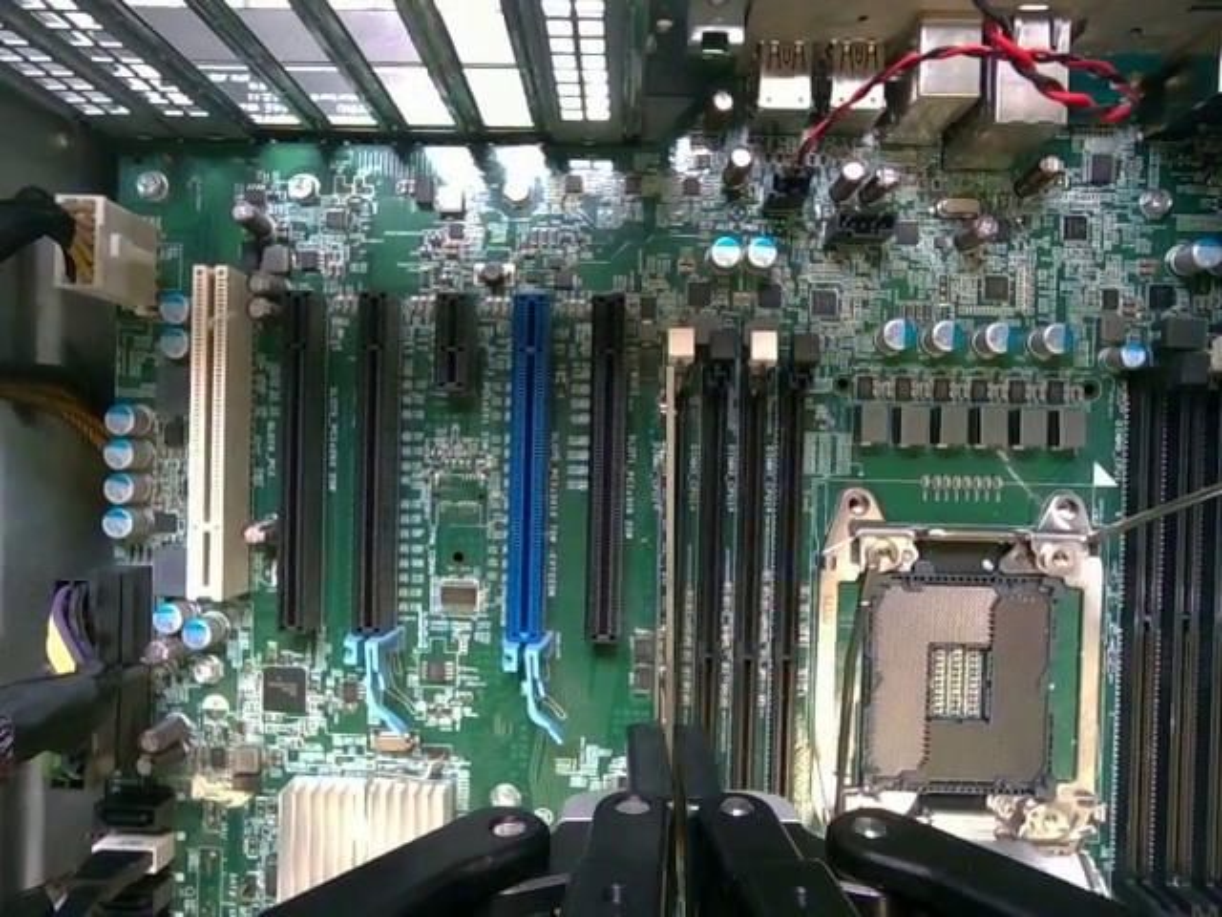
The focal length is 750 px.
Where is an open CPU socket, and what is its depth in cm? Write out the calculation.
Position in the image: (955, 677)
Edge pixels: (813, 669), (1098, 674)
Apparent size = sqrt((1098 - 813)^2 + (674 - 669)^2) = 285 px
Real size: about 7.7 cm
Depth = focal length * real size / apparent size = 750 * 7.7 / 285 = 20.3 cm
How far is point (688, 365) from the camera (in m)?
0.19
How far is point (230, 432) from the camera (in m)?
0.19
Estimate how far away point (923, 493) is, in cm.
20.2
